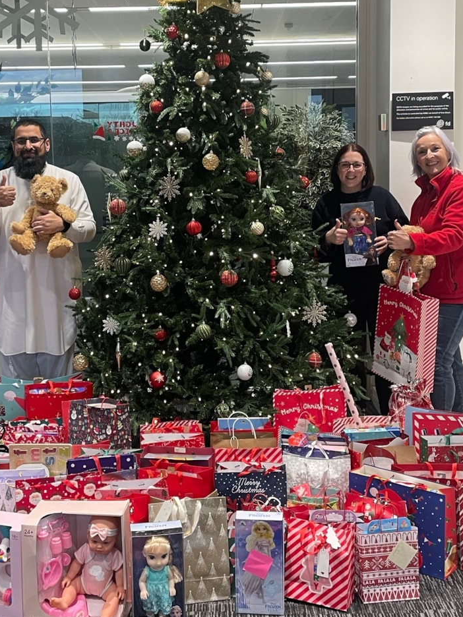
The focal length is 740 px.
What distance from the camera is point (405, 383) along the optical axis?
3487mm

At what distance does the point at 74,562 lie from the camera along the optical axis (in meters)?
2.47

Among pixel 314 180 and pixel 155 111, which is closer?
pixel 155 111

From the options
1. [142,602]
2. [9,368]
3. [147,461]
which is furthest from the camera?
[9,368]

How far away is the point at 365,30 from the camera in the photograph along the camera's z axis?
438cm

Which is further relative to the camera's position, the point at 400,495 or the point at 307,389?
the point at 307,389

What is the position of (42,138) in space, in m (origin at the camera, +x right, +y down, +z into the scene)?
(-0.93, -0.83, 3.54)

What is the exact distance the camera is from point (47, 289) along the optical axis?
3493 millimetres

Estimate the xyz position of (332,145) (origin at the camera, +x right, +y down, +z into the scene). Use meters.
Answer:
(0.61, -0.99, 4.42)

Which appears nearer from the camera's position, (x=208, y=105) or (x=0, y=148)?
(x=208, y=105)

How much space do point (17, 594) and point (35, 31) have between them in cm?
324

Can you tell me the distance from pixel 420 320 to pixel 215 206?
1051mm

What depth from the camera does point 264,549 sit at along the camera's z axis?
2515 mm

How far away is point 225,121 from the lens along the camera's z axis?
3343mm

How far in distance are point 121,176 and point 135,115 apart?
98cm

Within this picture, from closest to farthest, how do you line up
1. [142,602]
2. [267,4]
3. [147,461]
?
[142,602], [147,461], [267,4]

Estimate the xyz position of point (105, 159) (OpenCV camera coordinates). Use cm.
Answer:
(-77, -92, 446)

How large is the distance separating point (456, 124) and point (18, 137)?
2.64 meters

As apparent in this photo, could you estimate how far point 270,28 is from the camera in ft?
14.2

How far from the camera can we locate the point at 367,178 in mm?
3796

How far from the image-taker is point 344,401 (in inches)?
132

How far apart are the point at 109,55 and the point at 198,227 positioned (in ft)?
5.59

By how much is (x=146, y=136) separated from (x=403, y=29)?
1.67 metres
